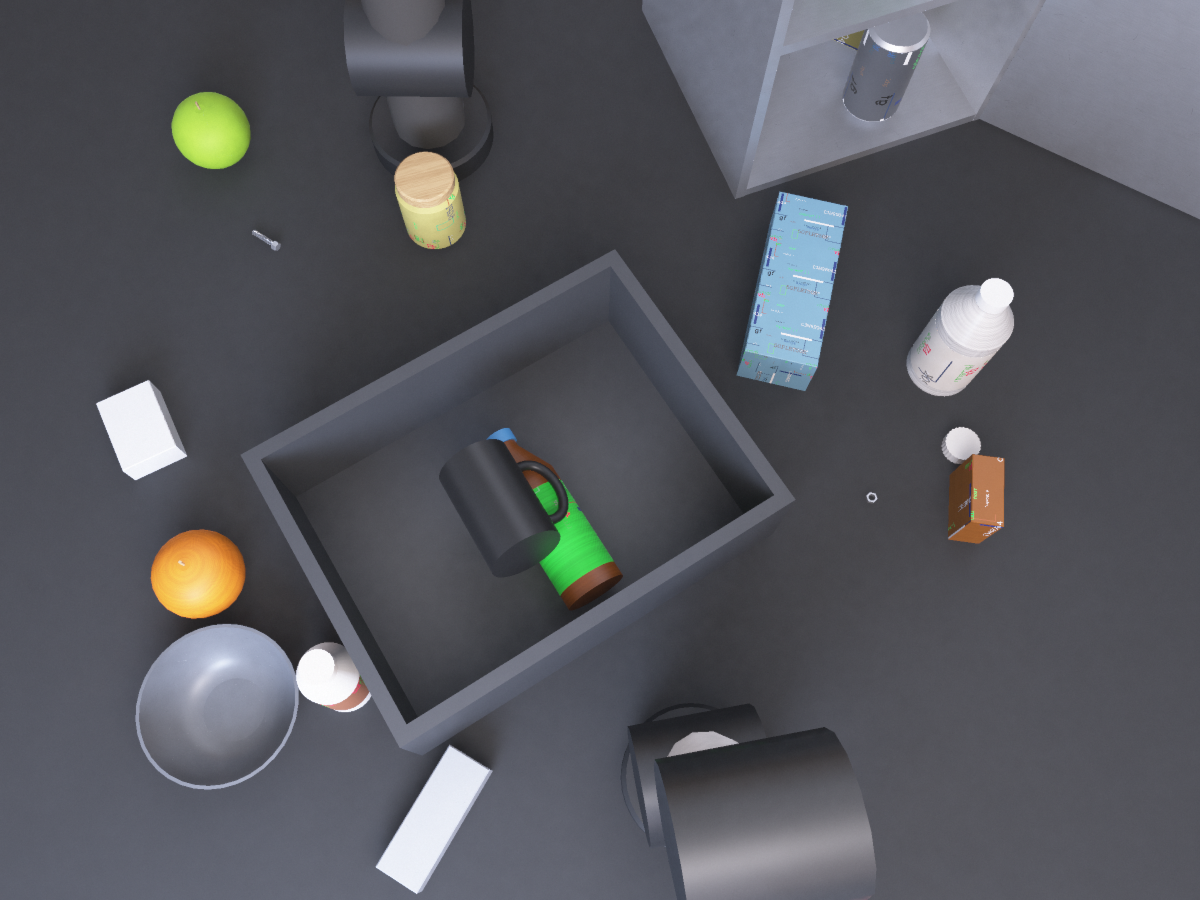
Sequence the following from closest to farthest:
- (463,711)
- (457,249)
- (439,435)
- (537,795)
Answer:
1. (463,711)
2. (537,795)
3. (439,435)
4. (457,249)

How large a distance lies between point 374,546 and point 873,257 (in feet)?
2.040

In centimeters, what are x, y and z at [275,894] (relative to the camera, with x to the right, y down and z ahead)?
(-28.9, 39.6, 90.8)

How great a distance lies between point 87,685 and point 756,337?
28.67 inches

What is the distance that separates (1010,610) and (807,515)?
215mm

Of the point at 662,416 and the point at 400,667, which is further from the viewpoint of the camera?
the point at 662,416

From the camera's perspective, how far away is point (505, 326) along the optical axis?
969mm

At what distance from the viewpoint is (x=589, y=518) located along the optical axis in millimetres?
1023

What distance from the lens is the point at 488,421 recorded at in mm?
1057

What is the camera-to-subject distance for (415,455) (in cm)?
104.3

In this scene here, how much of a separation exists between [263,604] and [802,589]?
1.731 ft

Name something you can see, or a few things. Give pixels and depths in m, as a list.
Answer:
- box [976,499]: 0.966 m

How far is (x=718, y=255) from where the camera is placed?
3.702ft

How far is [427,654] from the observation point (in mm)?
976

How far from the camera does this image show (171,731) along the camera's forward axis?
93.4 cm

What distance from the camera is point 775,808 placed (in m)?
0.563

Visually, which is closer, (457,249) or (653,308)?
(653,308)

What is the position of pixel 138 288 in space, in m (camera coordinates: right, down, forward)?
(-0.501, -0.175, 1.107)
